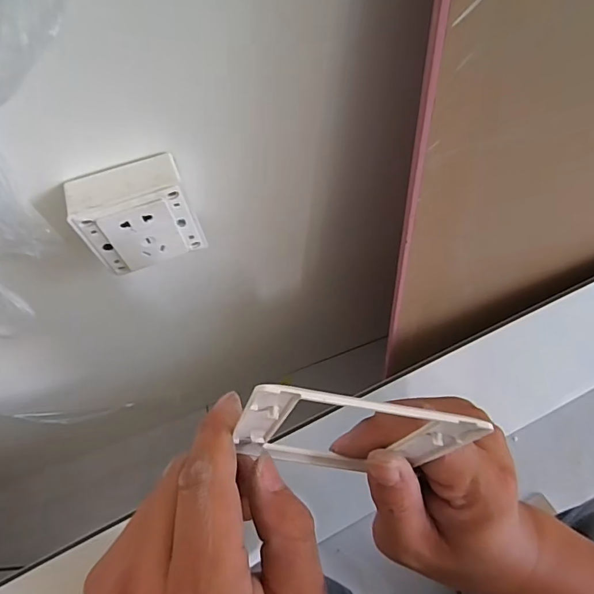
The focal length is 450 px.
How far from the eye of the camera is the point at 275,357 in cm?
87.6

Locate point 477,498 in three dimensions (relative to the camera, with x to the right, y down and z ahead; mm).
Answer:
(79, 88, 196)

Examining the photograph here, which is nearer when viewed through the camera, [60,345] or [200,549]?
[200,549]

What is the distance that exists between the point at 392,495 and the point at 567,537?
0.436 ft

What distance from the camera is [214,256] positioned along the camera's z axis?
1.613 feet

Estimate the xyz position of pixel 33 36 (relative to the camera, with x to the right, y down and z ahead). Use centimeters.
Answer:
(-12.5, -12.4, 21.4)

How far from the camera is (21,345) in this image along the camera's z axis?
0.49m

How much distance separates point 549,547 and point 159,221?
33.1cm

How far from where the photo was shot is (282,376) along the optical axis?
2.949 ft

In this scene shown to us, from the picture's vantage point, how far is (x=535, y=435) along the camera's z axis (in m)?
0.81

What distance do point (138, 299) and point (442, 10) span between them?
0.41 m

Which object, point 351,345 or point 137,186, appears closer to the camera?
point 137,186

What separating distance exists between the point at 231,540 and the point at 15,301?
0.29 meters

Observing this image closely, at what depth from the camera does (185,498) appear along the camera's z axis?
17.0 centimetres

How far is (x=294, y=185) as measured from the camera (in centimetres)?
44.3

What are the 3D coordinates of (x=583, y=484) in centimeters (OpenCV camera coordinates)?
(47.1, 30.9, 73.8)

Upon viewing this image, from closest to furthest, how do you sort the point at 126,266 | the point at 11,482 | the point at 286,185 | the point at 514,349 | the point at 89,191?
1. the point at 89,191
2. the point at 126,266
3. the point at 286,185
4. the point at 11,482
5. the point at 514,349

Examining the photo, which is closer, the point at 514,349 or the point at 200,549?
the point at 200,549

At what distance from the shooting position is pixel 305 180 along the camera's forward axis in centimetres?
44.3

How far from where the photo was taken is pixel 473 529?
20.2 centimetres

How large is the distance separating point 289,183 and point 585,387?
70.1 centimetres

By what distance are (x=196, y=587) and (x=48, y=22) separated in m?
0.25

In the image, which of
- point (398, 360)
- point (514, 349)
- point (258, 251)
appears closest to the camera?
point (258, 251)
